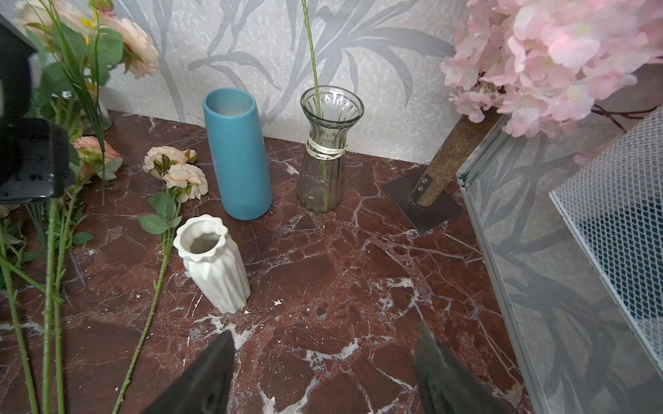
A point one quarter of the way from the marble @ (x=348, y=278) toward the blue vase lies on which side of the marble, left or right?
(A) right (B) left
(B) left
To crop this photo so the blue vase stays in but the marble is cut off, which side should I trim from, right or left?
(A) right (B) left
(A) right
